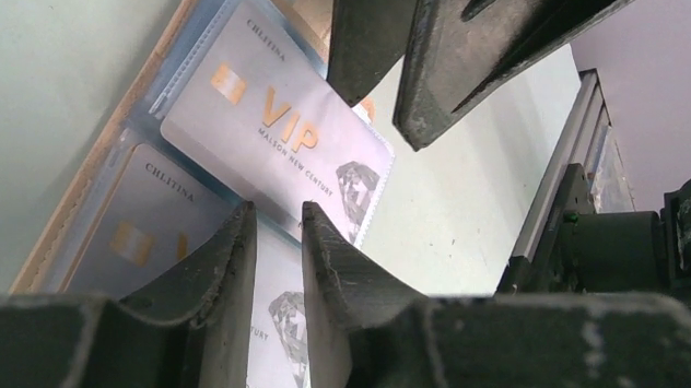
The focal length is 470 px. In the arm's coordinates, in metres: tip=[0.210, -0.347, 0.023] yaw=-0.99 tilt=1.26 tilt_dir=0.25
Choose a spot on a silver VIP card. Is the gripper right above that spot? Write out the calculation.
Silver VIP card: pixel (261, 124)
Where the gripper would land: (271, 212)
Gap right in the image ≈ -0.005 m
Gap up in the image ≈ 0.029 m
Image right, in the arm's axes = (cos(yaw), sin(yaw)) = (cos(-0.99), sin(-0.99)) = (0.549, -0.836)
Image up, in the arm's axes = (-sin(yaw), cos(yaw)) = (0.836, 0.549)
Move = gap right · image right + gap up · image up = -0.005 · (0.549, -0.836) + 0.029 · (0.836, 0.549) = (0.021, 0.020) m
Target = tip + move = (0.210, -0.347) + (0.021, 0.020) = (0.231, -0.327) m
Distance to move = √(0.021² + 0.020²) = 0.029 m
Lined up (within 0.02 m)? 0.029 ≥ 0.02, so no
